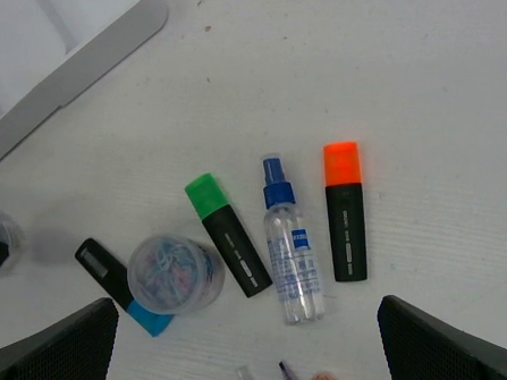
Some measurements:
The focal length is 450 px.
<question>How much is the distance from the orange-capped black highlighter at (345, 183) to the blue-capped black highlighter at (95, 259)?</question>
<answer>21.7 centimetres</answer>
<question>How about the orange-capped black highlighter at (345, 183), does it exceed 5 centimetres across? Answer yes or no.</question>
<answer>No</answer>
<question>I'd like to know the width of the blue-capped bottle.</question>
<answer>3.0 centimetres</answer>
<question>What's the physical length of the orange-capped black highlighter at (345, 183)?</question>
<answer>10.3 centimetres</answer>
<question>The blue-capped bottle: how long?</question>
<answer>12.9 centimetres</answer>
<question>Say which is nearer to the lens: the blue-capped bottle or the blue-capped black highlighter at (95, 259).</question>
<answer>The blue-capped bottle</answer>
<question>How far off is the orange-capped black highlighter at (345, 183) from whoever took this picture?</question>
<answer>33.3 centimetres</answer>
